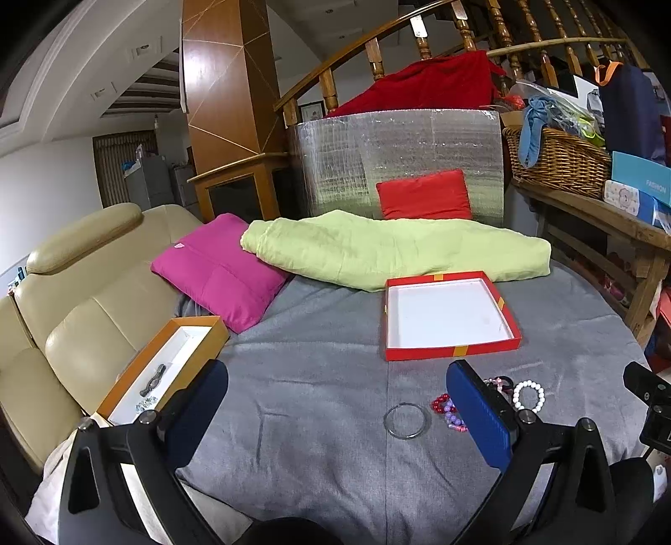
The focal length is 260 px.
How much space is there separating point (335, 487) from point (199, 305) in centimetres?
62.1

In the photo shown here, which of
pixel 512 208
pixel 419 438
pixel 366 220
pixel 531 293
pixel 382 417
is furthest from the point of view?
pixel 512 208

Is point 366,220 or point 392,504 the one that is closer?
point 392,504

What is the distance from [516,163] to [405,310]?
794mm

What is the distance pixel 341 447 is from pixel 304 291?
47.1cm

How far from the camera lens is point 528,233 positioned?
1.06 metres

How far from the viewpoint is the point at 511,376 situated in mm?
347

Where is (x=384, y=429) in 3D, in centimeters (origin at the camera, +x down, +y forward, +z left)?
(20.7, 33.2, -7.3)

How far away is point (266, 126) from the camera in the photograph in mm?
1002

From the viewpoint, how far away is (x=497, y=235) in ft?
2.13

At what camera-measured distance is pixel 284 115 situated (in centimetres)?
110.3

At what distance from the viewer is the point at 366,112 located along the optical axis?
96.2cm

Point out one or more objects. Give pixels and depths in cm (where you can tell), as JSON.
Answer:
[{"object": "green folded quilt", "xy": [394, 247], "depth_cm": 70.3}, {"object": "red cushion", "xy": [423, 195], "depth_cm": 104.5}, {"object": "orange box", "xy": [166, 369], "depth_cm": 52.0}, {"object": "pink cushion", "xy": [218, 268], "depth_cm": 66.4}, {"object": "red box", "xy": [448, 314], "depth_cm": 52.9}, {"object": "beige sofa", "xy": [84, 294]}]

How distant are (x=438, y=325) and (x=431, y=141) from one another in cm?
90.9

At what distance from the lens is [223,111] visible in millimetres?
880

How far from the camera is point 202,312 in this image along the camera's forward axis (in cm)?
66.8

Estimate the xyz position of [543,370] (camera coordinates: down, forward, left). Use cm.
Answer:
(14.7, 33.1, -37.2)

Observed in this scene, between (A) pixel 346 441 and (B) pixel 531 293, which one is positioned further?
(B) pixel 531 293
